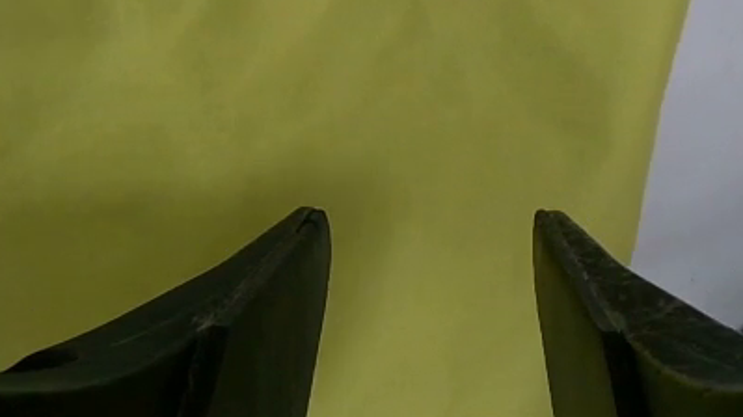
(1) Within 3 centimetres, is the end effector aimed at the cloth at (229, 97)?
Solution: no
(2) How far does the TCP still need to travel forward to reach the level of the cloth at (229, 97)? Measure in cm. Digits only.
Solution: 4.9
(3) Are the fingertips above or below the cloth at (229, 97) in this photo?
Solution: below
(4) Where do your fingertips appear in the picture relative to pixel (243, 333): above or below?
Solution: above
